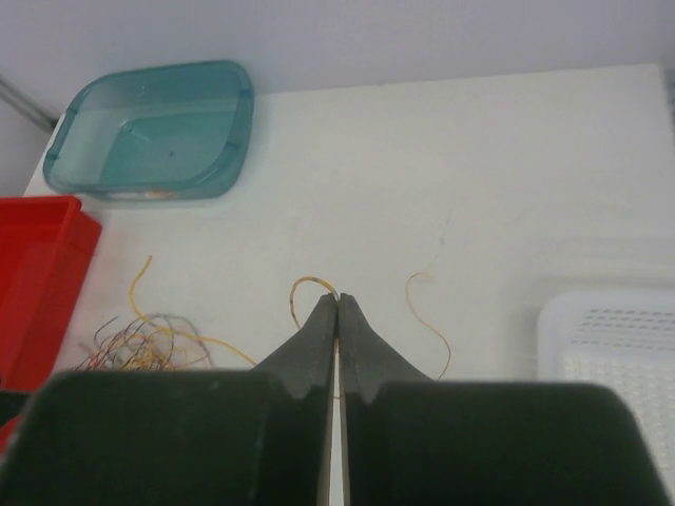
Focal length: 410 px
Depth reading at pixel [320, 283]?
A. 18.1 centimeters
B. 32.5 centimeters
C. 58.3 centimeters
D. 10.0 centimeters
Answer: C
Estimate how far from the lens pixel [574, 185] is.
A. 16.5 centimeters
B. 56.2 centimeters
C. 30.5 centimeters
D. 9.0 centimeters
Answer: B
How far from the camera would you say pixel [310, 336] is?
A. 2.7 centimeters
B. 5.2 centimeters
C. 10.1 centimeters
Answer: C
closest to cam between pixel [136, 167] and pixel [403, 22]?
A. pixel [136, 167]
B. pixel [403, 22]
Answer: B
Tell me the distance between the camera and pixel [83, 161].
A. 75.6 centimeters
B. 42.1 centimeters
Answer: A
